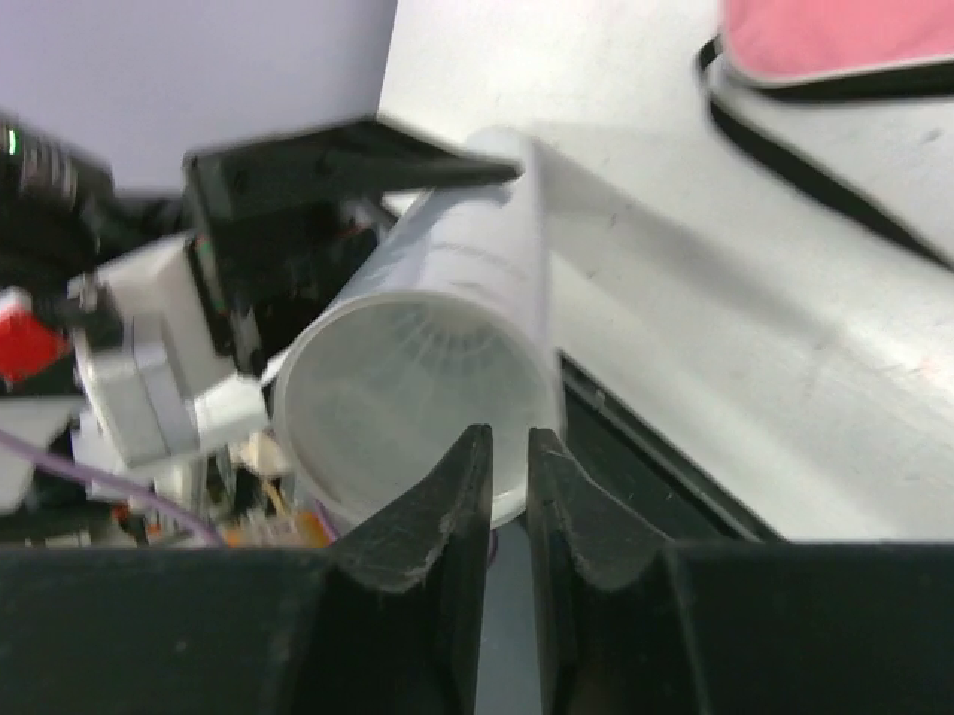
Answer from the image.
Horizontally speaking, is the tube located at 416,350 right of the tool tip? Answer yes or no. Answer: No.
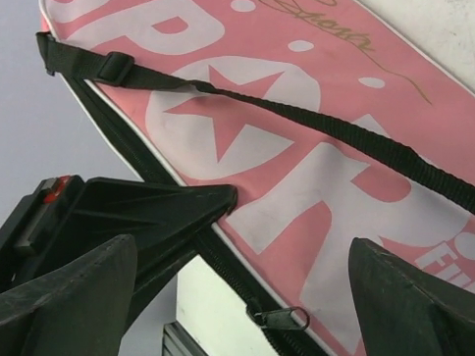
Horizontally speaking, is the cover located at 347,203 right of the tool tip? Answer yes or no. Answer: Yes.
